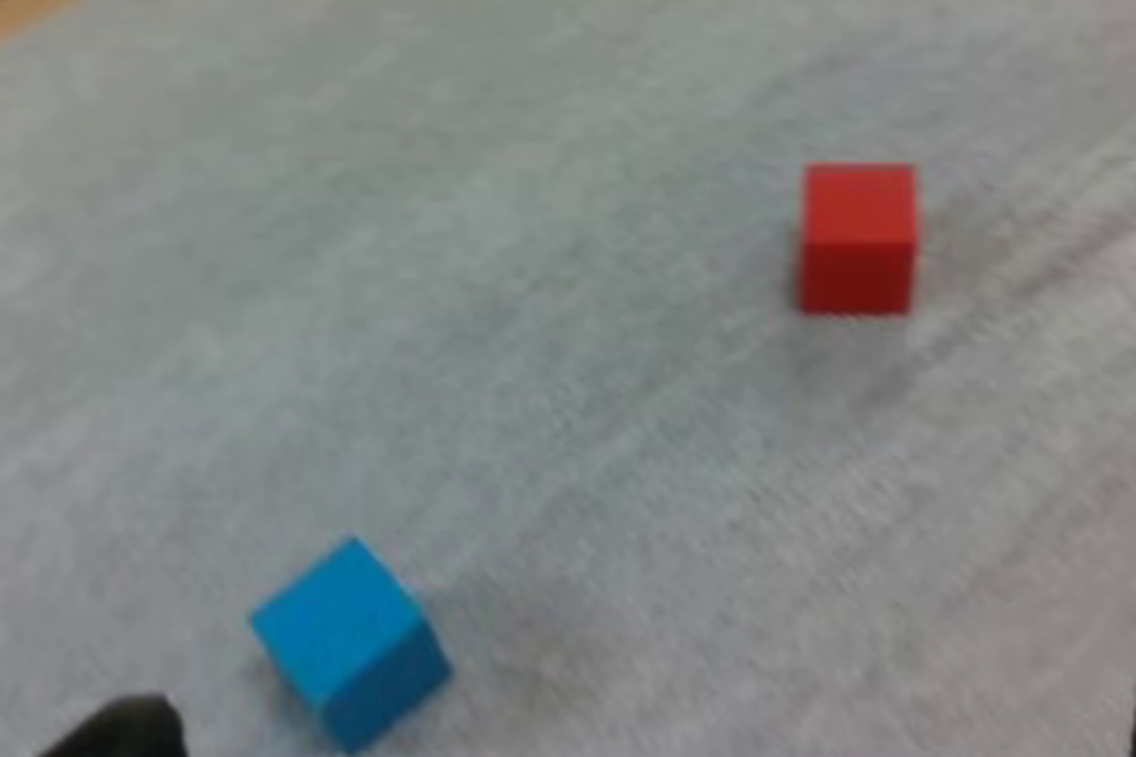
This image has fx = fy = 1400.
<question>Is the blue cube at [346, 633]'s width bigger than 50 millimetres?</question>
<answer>no</answer>
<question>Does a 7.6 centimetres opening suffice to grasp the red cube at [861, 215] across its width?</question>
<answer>yes</answer>
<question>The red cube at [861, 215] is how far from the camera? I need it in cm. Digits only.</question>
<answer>44.5</answer>
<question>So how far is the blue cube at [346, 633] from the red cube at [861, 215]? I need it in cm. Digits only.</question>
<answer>20.5</answer>
